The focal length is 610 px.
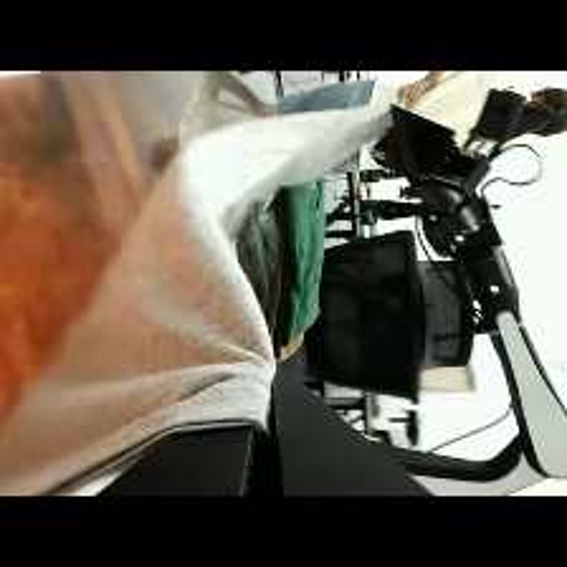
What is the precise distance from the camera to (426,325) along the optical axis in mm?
1769

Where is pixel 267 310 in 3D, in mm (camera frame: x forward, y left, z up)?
(995, -4, -28)

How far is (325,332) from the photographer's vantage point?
6.018 ft

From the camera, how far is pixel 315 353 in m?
1.847

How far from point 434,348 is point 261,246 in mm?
1034

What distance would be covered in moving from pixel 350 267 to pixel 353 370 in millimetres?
309

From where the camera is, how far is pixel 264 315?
998mm

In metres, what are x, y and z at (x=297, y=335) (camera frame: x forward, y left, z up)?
(1.041, -0.056, -0.072)

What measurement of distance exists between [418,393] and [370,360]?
165 millimetres

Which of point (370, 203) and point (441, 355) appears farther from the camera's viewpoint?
point (370, 203)

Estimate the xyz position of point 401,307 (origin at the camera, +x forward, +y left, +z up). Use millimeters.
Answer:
(1760, -396, -42)

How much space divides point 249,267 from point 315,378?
968 millimetres

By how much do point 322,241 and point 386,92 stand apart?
1.314m

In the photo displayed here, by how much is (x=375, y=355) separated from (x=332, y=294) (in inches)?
8.68

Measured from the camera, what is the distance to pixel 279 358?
1.017 meters

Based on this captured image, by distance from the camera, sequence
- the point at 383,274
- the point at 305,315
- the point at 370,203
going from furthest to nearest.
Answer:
the point at 370,203
the point at 383,274
the point at 305,315

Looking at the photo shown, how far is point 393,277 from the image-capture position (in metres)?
1.770

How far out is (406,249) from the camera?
1.756 meters

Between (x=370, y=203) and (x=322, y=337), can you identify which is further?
(x=370, y=203)

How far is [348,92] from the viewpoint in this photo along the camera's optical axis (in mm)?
2229

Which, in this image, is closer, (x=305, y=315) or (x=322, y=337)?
(x=305, y=315)

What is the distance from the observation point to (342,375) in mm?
1816

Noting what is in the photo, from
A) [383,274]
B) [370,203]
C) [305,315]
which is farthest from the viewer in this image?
[370,203]
